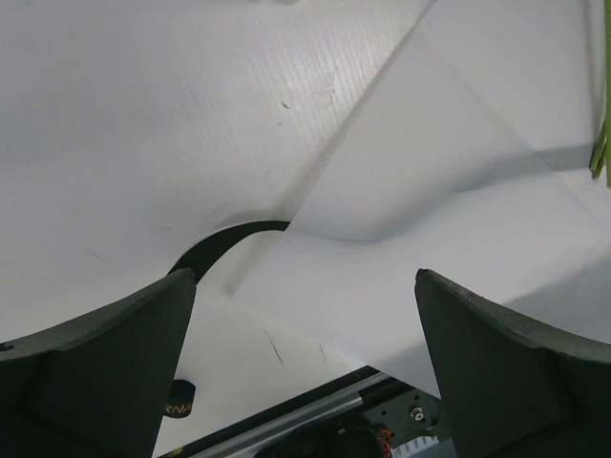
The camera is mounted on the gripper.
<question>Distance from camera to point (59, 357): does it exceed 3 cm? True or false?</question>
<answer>true</answer>
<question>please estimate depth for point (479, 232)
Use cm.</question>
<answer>About 35.9 cm from the camera.</answer>
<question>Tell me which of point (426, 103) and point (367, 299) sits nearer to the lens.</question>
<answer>Point (426, 103) is closer.</answer>
